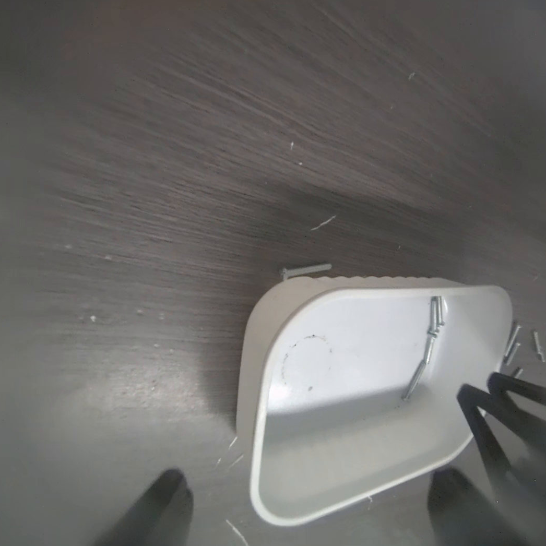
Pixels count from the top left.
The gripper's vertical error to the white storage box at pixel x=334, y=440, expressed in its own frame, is 16.1 centimetres down.
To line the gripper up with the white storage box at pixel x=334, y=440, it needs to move 3.2 centimetres right.
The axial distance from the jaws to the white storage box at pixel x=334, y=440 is 16.6 centimetres.
